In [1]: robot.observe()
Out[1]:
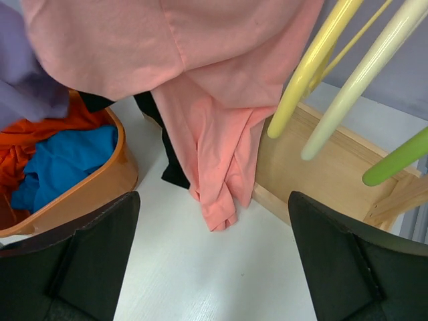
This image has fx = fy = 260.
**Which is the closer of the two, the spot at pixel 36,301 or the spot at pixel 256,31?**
spot at pixel 36,301

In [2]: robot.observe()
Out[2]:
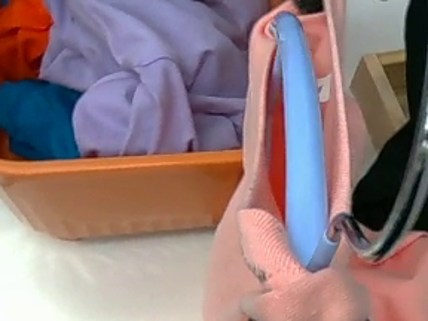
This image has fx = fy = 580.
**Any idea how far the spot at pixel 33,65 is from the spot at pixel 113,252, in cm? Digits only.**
17.0

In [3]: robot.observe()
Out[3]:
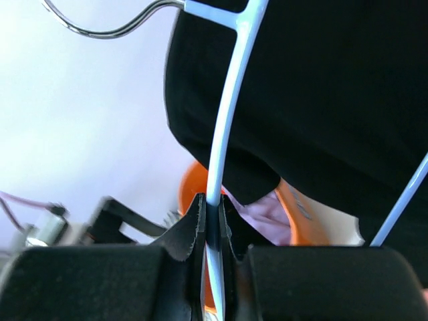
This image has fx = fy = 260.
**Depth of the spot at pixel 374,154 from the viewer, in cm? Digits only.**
33.2

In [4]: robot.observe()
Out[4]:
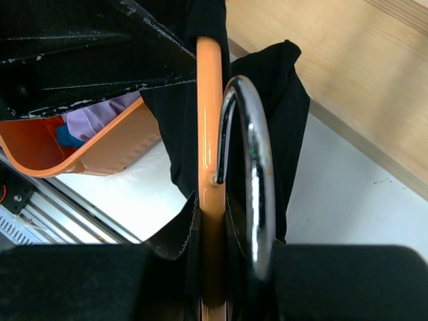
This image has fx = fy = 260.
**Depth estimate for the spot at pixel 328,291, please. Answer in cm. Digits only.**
3.0

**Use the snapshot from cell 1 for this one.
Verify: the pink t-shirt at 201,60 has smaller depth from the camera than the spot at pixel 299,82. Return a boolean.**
False

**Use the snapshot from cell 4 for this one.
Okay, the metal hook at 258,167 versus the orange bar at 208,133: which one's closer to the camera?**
metal hook

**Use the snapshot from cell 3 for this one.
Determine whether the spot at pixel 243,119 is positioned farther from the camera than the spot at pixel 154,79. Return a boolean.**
False

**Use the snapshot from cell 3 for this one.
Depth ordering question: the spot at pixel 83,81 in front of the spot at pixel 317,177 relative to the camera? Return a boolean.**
False

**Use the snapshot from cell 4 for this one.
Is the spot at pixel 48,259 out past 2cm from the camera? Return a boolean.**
True

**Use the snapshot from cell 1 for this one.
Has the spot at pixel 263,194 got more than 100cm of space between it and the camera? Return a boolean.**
False

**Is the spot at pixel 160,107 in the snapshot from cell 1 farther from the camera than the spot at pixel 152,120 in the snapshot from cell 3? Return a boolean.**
False

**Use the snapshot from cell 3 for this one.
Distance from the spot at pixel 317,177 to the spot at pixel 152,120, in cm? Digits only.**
64.4

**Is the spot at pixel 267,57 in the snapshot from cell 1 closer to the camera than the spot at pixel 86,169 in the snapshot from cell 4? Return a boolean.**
False

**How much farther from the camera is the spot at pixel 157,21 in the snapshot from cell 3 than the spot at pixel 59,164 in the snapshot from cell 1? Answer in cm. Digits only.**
29.4

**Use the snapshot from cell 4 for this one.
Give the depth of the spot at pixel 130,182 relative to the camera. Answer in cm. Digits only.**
50.7

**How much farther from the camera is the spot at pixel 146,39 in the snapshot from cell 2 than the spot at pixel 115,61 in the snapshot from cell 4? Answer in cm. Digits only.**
29.7

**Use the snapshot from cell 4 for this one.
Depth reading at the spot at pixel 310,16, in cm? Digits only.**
48.7

